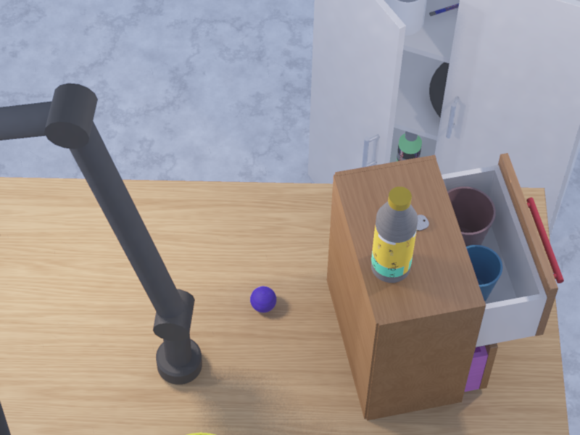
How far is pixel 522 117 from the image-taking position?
3007 mm

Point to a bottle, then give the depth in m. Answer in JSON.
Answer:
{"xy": [394, 237], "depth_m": 1.886}

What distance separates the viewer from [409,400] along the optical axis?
7.110 feet

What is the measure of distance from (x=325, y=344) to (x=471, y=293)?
365 millimetres

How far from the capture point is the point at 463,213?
7.142ft

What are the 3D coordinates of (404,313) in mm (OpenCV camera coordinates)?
(157, 132, 1955)

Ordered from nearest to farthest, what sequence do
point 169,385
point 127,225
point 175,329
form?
1. point 127,225
2. point 175,329
3. point 169,385

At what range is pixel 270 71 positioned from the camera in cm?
365.6

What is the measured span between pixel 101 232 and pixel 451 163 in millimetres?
1097

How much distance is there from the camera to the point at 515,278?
83.58 inches

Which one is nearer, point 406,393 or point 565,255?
point 406,393

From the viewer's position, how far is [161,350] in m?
2.22

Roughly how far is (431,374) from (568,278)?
4.252 ft

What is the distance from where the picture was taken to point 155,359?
88.54 inches

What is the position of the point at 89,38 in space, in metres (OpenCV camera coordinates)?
(-0.522, -0.467, 3.711)

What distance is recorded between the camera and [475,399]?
2.22 metres

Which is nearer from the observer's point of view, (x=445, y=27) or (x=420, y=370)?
(x=420, y=370)

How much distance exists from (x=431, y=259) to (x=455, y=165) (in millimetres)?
1248
